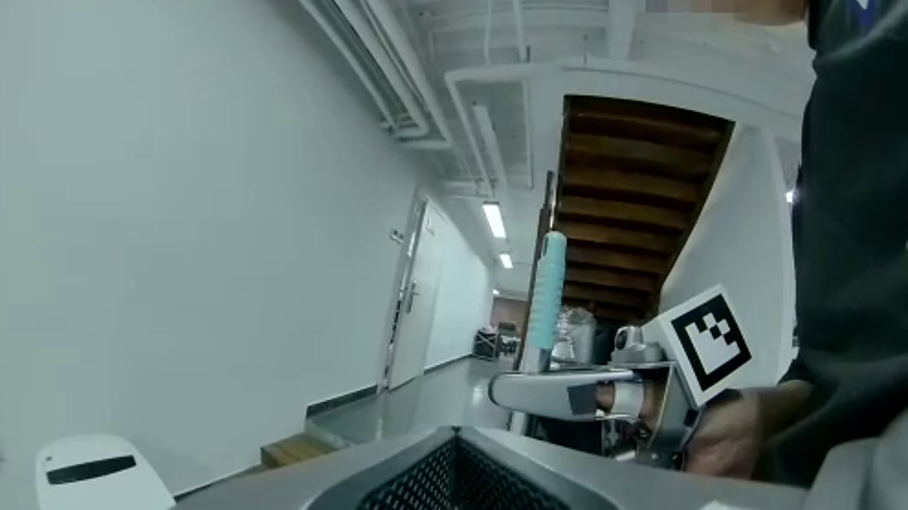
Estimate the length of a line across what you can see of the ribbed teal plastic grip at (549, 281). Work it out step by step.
True size ≈ 9.6 cm
Endpoints: (538, 349), (558, 233)
Size in the image = sqrt((558 - 538)^2 + (349 - 233)^2) = 118 px
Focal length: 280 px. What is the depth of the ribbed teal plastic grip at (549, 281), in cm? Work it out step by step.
Depth = focal length * true size / size in the image = 280 * 9.6 / 118 = 22.8 cm
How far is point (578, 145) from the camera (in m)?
1.766
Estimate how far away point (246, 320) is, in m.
1.149
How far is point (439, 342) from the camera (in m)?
3.834
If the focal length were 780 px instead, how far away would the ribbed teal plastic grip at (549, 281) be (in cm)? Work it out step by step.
Depth = focal length * true size / size in the image = 780 * 9.6 / 118 = 63.5 cm
